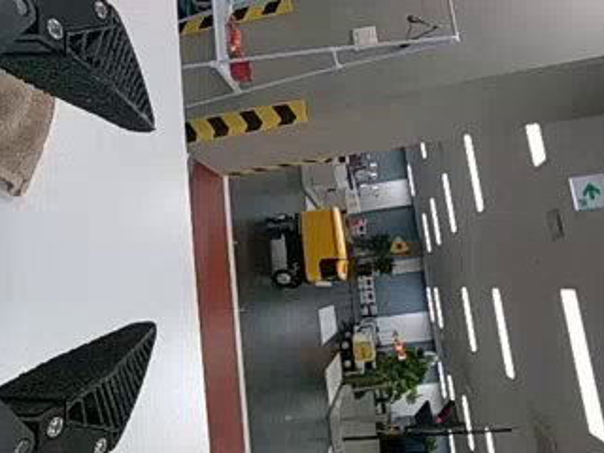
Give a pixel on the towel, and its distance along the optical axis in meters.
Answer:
[14, 133], 0.326 meters

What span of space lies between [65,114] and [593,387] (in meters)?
4.177

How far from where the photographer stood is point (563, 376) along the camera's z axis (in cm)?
392.1

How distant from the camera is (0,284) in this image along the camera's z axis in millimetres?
313

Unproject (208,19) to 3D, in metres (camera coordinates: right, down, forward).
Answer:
(-0.534, -1.185, 2.347)

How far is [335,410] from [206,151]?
5278 millimetres

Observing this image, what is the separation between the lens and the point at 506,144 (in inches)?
182.12

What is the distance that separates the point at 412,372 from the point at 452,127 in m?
7.103

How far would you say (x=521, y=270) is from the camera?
4.710 m

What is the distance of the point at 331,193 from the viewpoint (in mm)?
8415

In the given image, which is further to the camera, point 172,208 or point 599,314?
point 599,314

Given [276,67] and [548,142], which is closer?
[276,67]

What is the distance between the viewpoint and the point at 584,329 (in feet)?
10.961

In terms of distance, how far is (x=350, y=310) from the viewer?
10609mm

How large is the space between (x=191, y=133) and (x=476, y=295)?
6315 millimetres

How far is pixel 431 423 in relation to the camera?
584.8 cm

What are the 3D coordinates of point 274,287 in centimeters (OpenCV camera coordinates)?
(-28.0, 63.5, 426.1)

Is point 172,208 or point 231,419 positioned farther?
point 231,419
